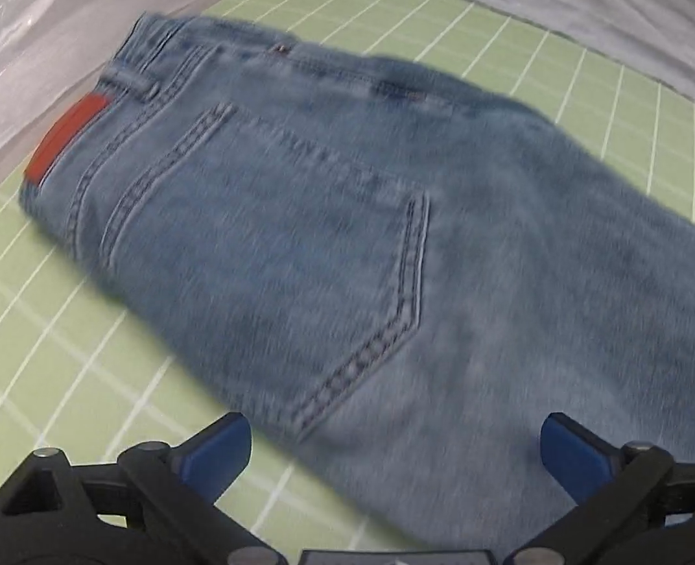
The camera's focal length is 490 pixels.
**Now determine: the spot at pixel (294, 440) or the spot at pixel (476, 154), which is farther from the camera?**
The spot at pixel (476, 154)

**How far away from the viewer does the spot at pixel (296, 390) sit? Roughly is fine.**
17 cm

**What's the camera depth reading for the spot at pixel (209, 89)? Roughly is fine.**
24 cm

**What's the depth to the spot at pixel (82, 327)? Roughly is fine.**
23 cm

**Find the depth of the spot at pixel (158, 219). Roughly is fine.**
20 cm

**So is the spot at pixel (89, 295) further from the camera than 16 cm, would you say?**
Yes

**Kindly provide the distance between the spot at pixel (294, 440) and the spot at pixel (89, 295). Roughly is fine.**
15 cm

